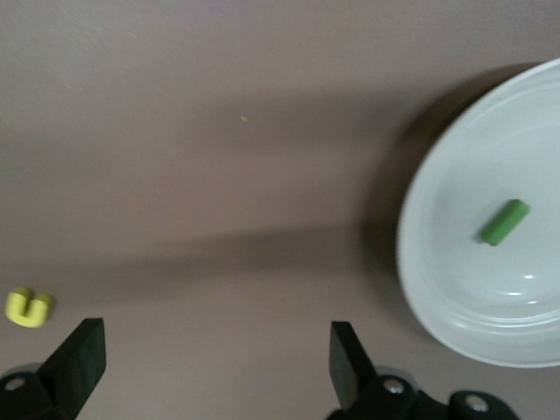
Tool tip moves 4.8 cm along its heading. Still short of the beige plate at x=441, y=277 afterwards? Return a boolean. true
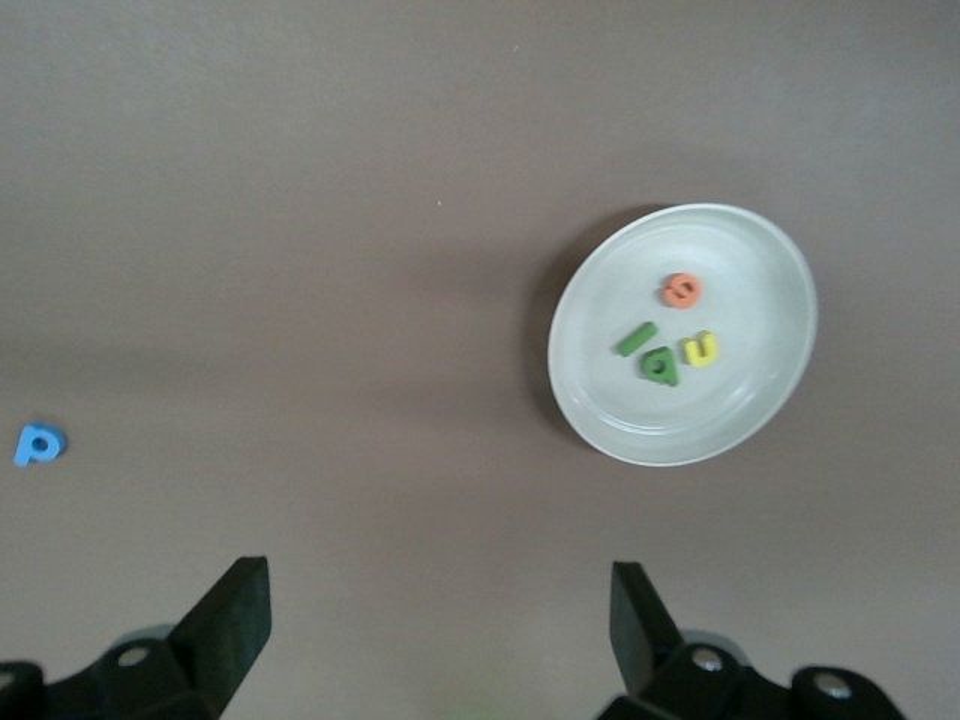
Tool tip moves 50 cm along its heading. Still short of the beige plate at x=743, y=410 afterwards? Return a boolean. false
